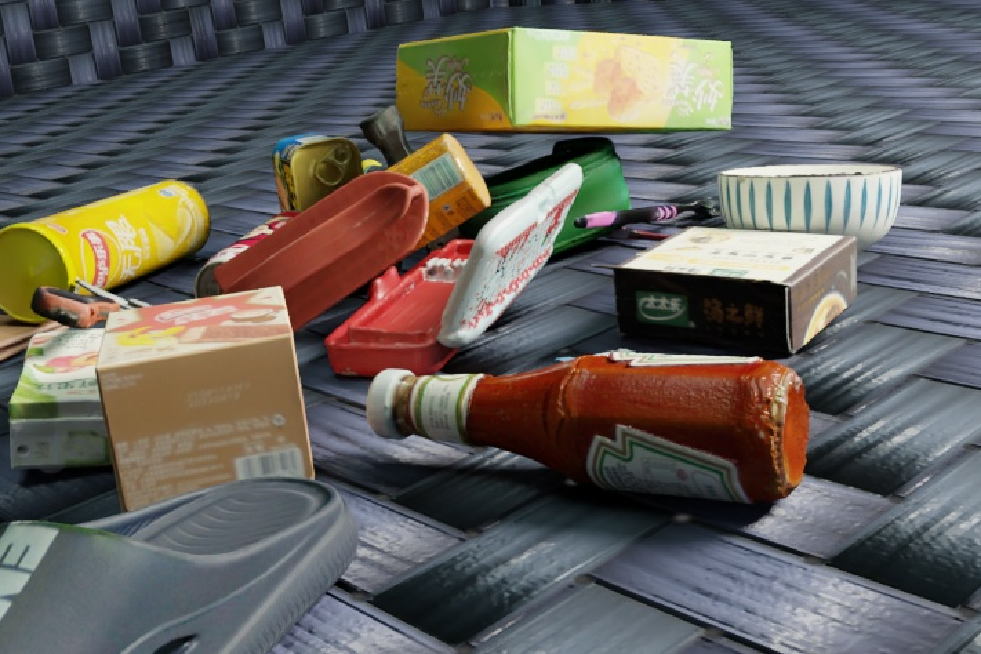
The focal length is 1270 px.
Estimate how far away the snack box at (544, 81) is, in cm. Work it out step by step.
Edge pixels: (396, 79), (732, 79)
Physical size across the view ~ 25.5 cm
Size in pixels = 732 - 396 = 336 px
Distance from the camera = focal length * physical size / size in pixels = 1270 * 25.5 / 336 = 96.4 cm
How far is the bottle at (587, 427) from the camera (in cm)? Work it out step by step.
Edge pixels: (365, 410), (810, 430)
Physical size across the view ~ 20.3 cm
Size in pixels = sqrt((810 - 365)**2 + (430 - 410)**2) = 445 px
Distance from the camera = focal length * physical size / size in pixels = 1270 * 20.3 / 445 = 57.9 cm
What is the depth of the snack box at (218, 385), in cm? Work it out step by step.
Edge pixels: (103, 414), (299, 379)
Physical size across the view ~ 10.0 cm
Size in pixels = sqrt((299 - 103)**2 + (414 - 379)**2) = 199 px
Distance from the camera = focal length * physical size / size in pixels = 1270 * 10.0 / 199 = 63.8 cm
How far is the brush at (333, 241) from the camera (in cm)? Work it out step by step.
Edge pixels: (224, 292), (405, 175)
Physical size across the view ~ 13.7 cm
Size in pixels = sqrt((405 - 224)**2 + (292 - 175)**2) = 216 px
Distance from the camera = focal length * physical size / size in pixels = 1270 * 13.7 / 216 = 80.6 cm
